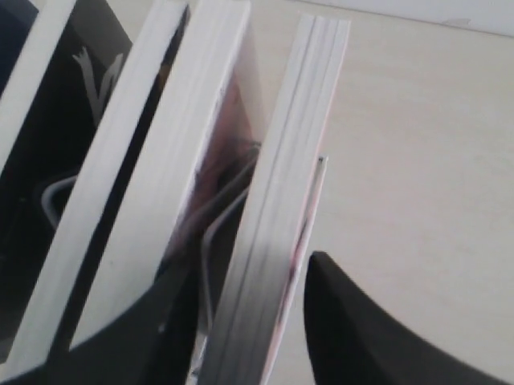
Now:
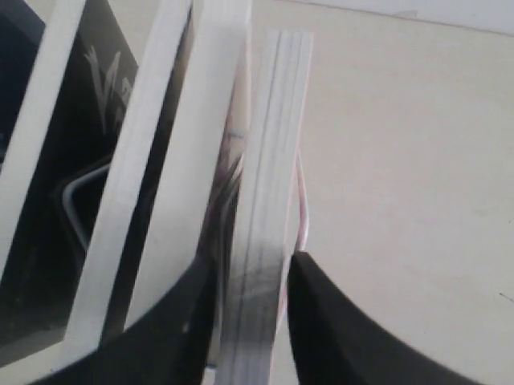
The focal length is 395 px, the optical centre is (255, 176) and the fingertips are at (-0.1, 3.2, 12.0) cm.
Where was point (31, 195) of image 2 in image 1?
[1, 194]
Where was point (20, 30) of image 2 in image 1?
[21, 21]
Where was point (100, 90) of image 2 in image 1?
[95, 94]
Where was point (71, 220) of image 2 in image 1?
[51, 223]
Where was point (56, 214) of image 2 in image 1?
[33, 217]
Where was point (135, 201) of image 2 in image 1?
[105, 202]
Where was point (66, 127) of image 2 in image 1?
[45, 130]
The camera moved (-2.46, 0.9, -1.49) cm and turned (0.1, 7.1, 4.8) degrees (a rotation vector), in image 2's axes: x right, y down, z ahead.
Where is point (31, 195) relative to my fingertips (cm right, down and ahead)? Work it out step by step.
Match in image 1: (1, 194)
Lens distortion: small
Without the rotation = (1, 194) rotated by (-0.1, -7.1, -4.8) degrees = (-72, 222)
Disparity in x = -72 - 31 = -103 px
Pixels from centre = -72 - 255 = -327 px
Depth = (focal length * move right - pixels from centre * move ahead) / disparity = (395 * (-2.46) - (-327) * (-1.49)) / (-103) = (-971.7 - 487.23) / (-103) = -1458.93 / (-103) = 14.2 cm
Right of the camera = (x - centre x) * depth / focal length = (31 - 255) * 14.2 / 395 = -8.1 cm
Down from the camera = (y - centre y) * depth / focal length = (195 - 176) * 14.2 / 395 = 0.7 cm
Offset = (right, down, depth) - fingertips = (-8.1, 0.7, 14.2) - (-0.1, 3.2, 12.0) = (-8.0, -2.5, 2.2) cm
Would the fingertips close on that exact spot? no
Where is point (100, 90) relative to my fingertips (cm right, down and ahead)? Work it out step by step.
Match in image 1: (95, 94)
Lens distortion: small
Without the rotation = (95, 94) rotated by (-0.1, -7.1, -4.8) degrees = (28, 106)
Disparity in x = 28 - 100 = -72 px
Pixels from centre = 28 - 255 = -227 px
Depth = (focal length * move right - pixels from centre * move ahead) / disparity = (395 * (-2.46) - (-227) * (-1.49)) / (-72) = (-971.7 - 338.23) / (-72) = -1309.93 / (-72) = 18.2 cm
Right of the camera = (x - centre x) * depth / focal length = (100 - 255) * 18.2 / 395 = -7.1 cm
Down from the camera = (y - centre y) * depth / focal length = (90 - 176) * 18.2 / 395 = -4.0 cm
Offset = (right, down, depth) - fingertips = (-7.1, -4.0, 18.2) - (-0.1, 3.2, 12.0) = (-7.0, -7.2, 6.2) cm
Would the fingertips close on that exact spot? no
